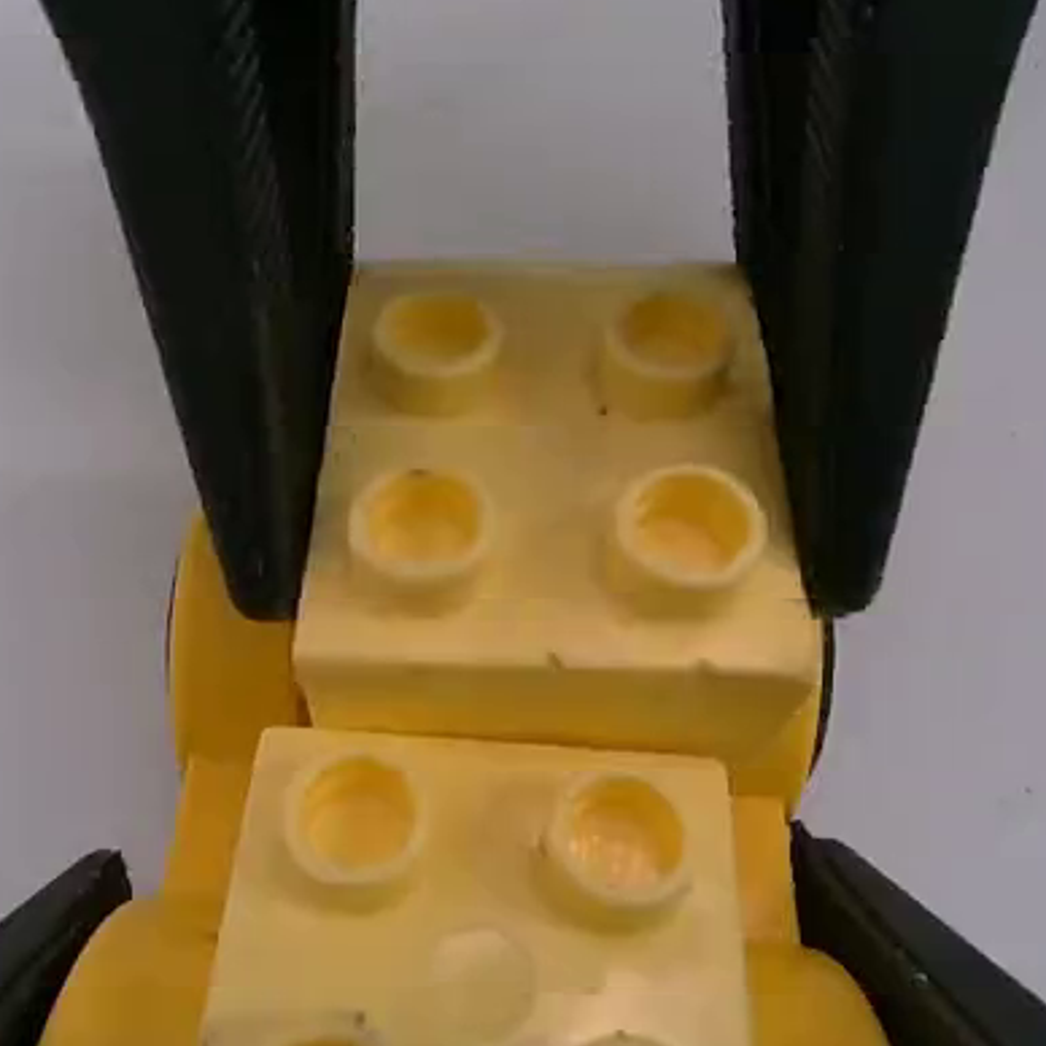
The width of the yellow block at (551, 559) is 0.03 metres.
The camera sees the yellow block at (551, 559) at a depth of 0.07 metres.
